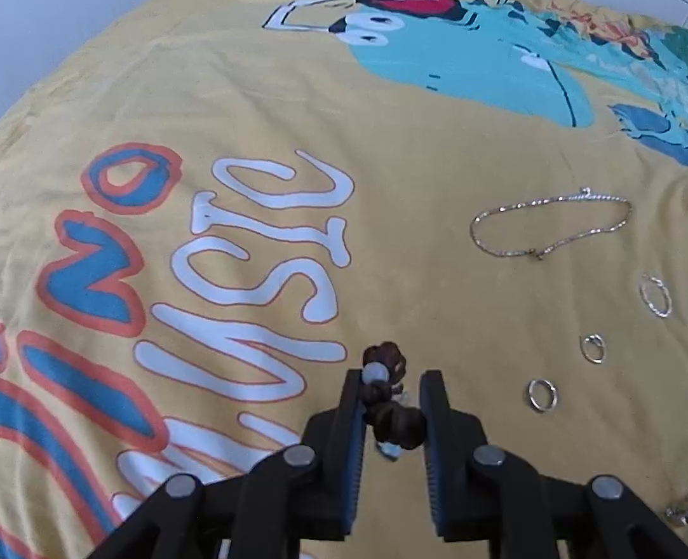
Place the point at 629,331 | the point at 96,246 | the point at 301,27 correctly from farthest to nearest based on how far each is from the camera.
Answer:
the point at 301,27 > the point at 96,246 > the point at 629,331

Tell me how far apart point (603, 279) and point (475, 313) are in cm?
11.7

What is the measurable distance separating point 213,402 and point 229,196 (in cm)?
15.2

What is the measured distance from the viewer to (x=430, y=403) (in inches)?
3.83

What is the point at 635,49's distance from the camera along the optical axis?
1.955 ft

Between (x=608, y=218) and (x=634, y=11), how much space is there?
1.53 m

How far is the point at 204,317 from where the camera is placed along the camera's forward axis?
218mm

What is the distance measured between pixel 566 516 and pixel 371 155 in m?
0.30

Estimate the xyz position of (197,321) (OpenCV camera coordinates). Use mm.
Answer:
(-86, 24, 217)

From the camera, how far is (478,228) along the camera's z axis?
273 millimetres

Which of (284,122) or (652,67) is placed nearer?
(284,122)

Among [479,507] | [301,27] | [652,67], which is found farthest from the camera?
[652,67]

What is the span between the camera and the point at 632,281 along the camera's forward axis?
0.816 ft

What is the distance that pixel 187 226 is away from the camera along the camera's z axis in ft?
0.85

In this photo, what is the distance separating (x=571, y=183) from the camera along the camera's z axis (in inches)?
11.93

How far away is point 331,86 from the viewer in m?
0.37

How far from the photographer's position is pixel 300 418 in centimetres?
18.8

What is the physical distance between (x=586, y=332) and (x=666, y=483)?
124 mm

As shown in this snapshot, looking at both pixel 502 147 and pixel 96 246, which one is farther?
pixel 502 147

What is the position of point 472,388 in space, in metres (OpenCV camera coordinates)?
(0.071, 0.062, 0.205)

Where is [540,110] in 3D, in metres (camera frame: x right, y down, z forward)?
(0.218, -0.195, 0.373)

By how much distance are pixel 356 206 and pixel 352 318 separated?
9.2cm

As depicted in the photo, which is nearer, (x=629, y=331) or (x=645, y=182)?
(x=629, y=331)
